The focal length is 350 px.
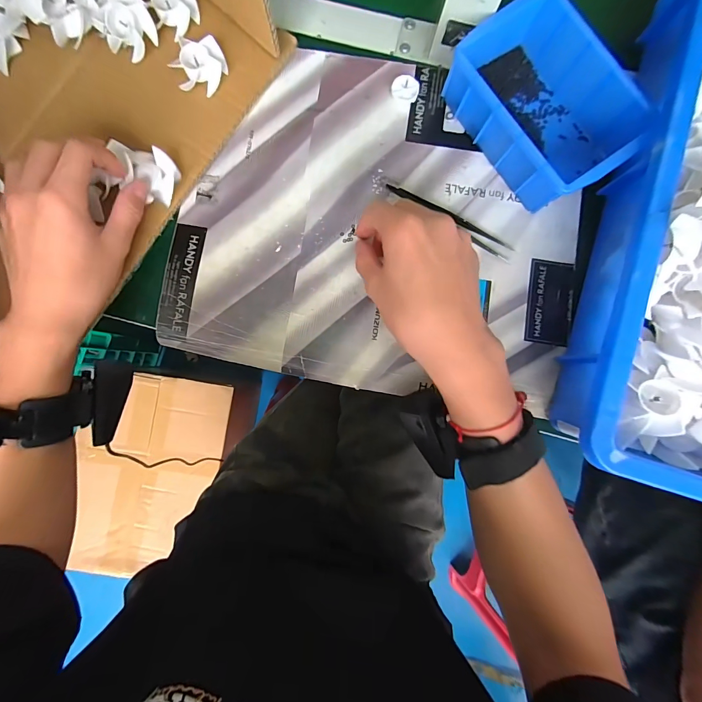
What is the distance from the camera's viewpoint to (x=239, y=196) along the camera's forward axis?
0.30m

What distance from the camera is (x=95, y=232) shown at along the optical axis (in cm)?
24.1

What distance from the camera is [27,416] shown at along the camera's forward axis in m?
0.23

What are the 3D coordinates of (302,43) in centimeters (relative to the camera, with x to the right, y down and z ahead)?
(-4.5, -28.3, 30.8)

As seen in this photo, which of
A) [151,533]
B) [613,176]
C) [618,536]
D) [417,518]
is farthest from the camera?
[151,533]

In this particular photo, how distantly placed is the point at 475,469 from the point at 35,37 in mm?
517

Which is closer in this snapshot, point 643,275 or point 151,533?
point 643,275

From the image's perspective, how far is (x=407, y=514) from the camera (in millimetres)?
428

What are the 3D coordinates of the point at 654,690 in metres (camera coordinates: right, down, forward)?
(0.368, 0.411, 0.473)

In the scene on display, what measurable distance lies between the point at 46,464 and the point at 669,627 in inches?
28.12

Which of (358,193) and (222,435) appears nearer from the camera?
(358,193)

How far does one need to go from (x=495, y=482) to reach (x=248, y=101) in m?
0.36

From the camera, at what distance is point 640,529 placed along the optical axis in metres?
0.57

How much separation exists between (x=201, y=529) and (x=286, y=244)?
329 millimetres

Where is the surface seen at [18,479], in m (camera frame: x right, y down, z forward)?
(-0.231, 0.089, 0.238)

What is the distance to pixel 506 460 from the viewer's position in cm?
22.9

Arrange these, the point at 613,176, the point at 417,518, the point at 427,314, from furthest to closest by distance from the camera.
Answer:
the point at 417,518 → the point at 613,176 → the point at 427,314

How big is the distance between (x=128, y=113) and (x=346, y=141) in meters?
0.20

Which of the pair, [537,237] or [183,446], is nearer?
[537,237]

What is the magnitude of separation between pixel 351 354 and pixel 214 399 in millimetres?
534

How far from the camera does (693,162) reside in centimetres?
26.3

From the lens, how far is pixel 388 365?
30.1 centimetres

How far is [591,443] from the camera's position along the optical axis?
0.23 m
